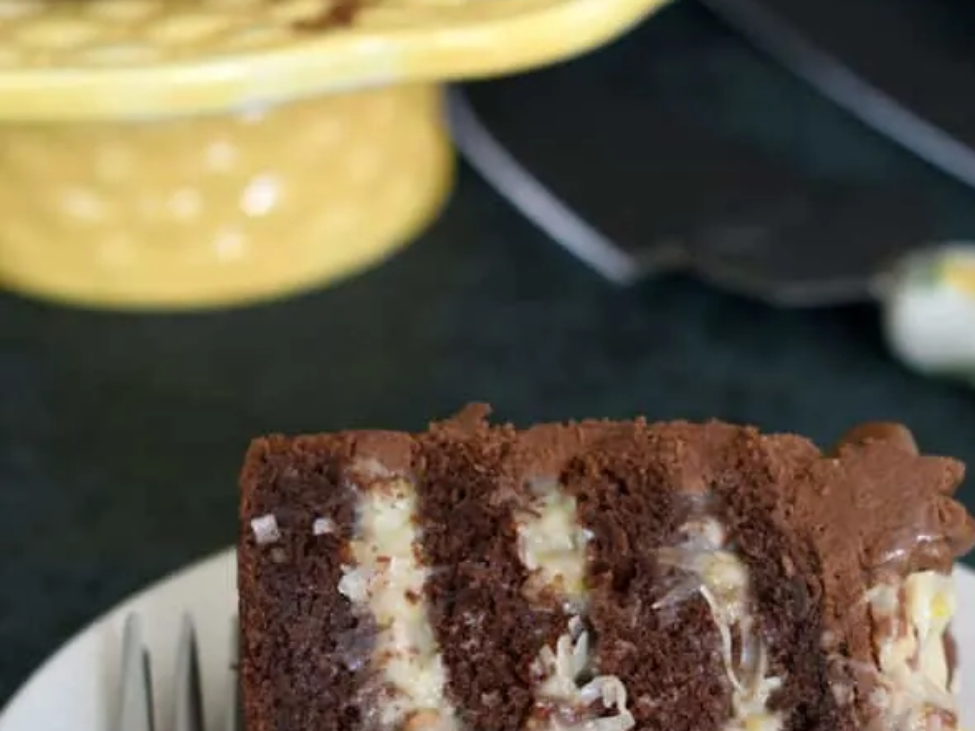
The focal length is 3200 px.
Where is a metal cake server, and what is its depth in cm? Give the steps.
Position in the image: (680, 195)
Opposite edges: (451, 128), (893, 260)
Size in the image = sqrt((893 - 451)**2 + (260 - 128)**2) = 461 px
Actual size ~ 10.5 cm
Depth = focal length * actual size / size in the image = 3200 * 10.5 / 461 = 72.9 cm
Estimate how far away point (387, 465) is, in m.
0.492
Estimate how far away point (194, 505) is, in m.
0.641
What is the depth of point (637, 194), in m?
0.734
